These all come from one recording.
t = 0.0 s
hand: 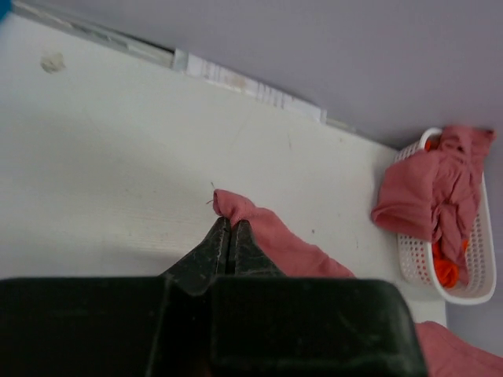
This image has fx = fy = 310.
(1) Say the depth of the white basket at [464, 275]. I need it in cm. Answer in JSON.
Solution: {"value_cm": 66.4}
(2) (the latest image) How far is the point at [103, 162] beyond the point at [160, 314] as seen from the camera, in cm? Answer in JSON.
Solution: {"value_cm": 37.1}
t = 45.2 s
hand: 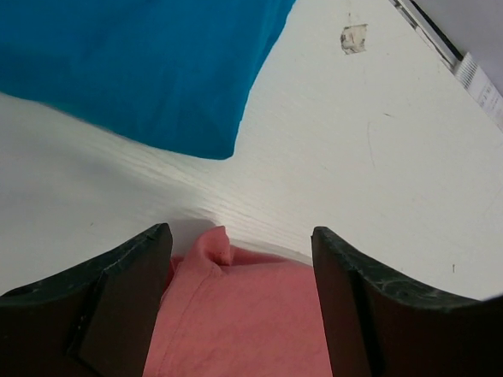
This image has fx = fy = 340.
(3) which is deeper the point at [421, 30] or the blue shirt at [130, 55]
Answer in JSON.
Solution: {"value": "point at [421, 30]"}
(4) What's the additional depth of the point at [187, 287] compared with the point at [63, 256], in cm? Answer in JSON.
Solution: {"value_cm": 2.9}
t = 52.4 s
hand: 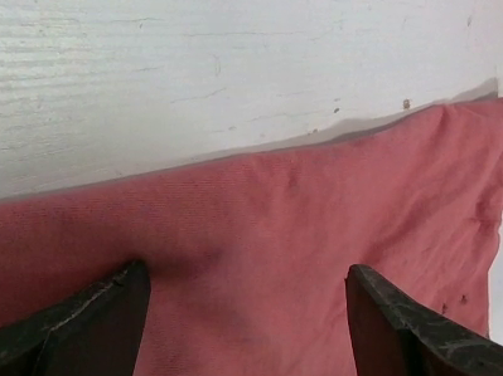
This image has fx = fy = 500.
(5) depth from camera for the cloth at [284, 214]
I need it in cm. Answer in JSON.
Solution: {"value_cm": 18.5}
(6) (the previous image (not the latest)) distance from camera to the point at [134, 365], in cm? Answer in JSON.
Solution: {"value_cm": 10.6}
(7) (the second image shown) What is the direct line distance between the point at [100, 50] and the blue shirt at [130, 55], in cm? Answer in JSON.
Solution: {"value_cm": 1.2}
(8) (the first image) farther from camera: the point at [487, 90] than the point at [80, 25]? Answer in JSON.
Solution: {"value": true}
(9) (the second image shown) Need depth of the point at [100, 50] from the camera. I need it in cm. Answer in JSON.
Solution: {"value_cm": 14.5}
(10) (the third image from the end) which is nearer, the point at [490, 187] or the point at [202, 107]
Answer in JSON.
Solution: {"value": "point at [202, 107]"}
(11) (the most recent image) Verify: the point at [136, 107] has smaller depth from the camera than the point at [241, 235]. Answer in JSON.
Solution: {"value": true}
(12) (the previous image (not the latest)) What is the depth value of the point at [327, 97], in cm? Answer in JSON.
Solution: {"value_cm": 25.4}
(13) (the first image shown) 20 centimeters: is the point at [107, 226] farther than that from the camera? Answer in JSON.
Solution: {"value": true}
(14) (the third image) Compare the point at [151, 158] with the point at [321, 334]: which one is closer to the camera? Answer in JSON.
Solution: {"value": "point at [151, 158]"}
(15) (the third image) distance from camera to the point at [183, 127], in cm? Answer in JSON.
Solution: {"value_cm": 15.6}
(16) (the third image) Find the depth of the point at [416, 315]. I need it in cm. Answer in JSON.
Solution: {"value_cm": 9.8}
